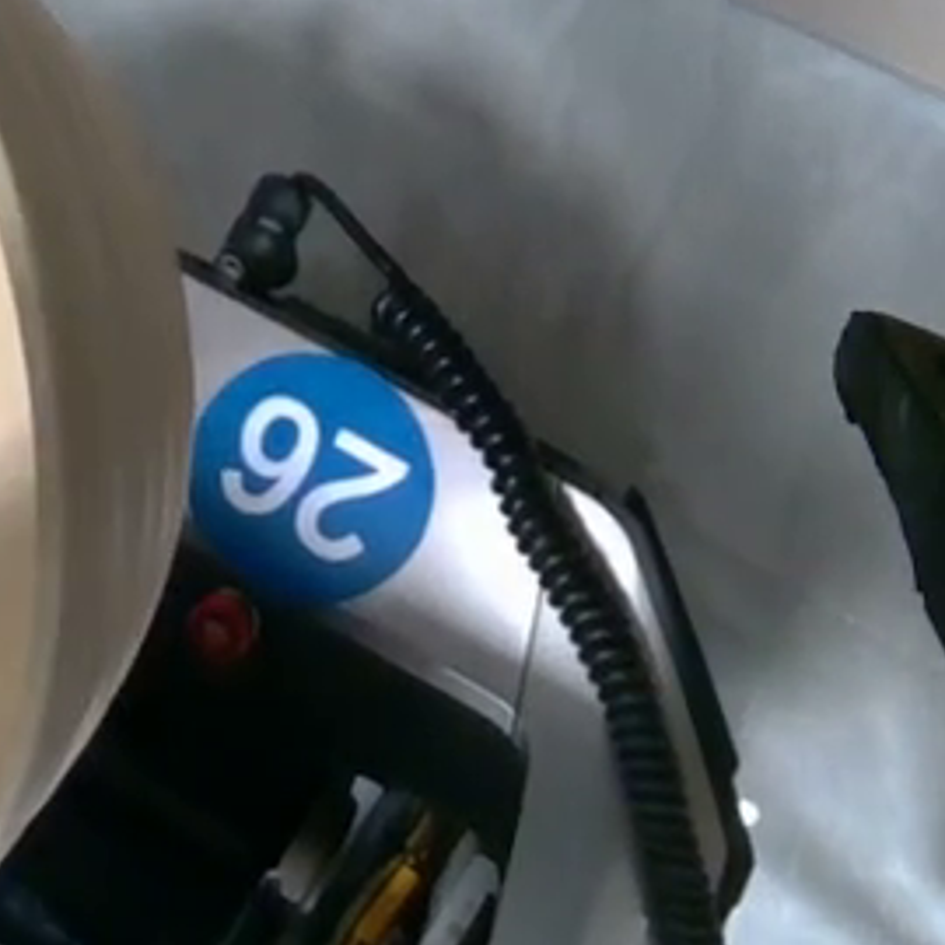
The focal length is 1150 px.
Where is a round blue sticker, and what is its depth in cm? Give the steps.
Pixel: (309, 477)
Edges: (223, 389), (398, 565)
Size in the image = √((398 - 223)² + (565 - 389)²) = 248 px
Physical size ≈ 9.7 cm
Depth = focal length × physical size / size in the image = 1150 × 9.7 / 248 = 45.0 cm
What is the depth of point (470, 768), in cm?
45.1
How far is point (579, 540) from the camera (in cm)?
41.8
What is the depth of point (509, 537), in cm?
43.2
